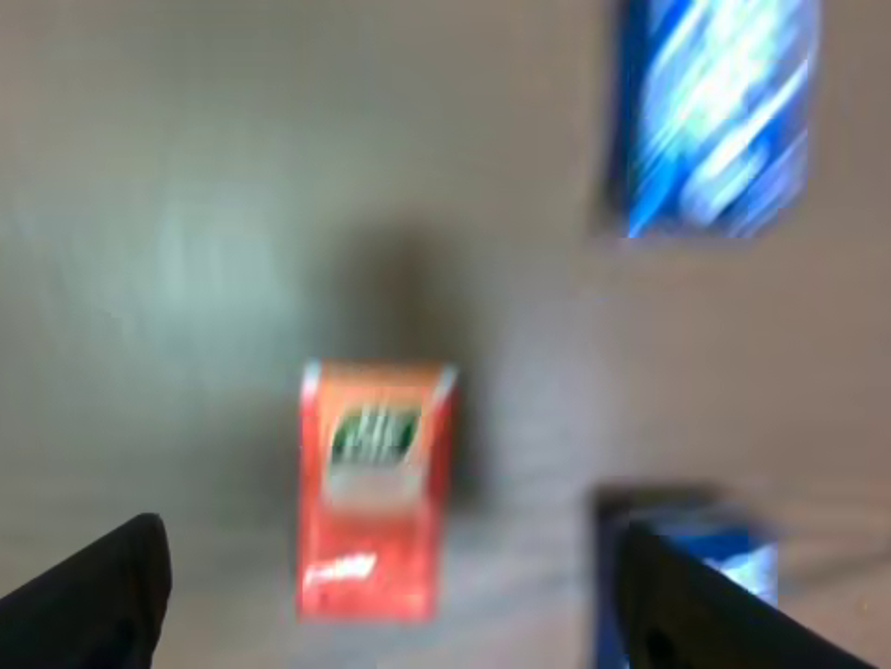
Query: If I want the jaws centered on the blue packet at (719, 54) vertically in the wrist view, how far up or down do I go in centimeters? A rough figure will do. Spell it out.
Result: Up seven centimetres
Query: Is the blue packet at (719, 54) on the gripper's right or left side?
Result: Right
Query: Forward gap along the approach axis between gripper tips and the blue packet at (719, 54) in centimeters? A rough figure will do. Spell it out.
Result: Eight centimetres
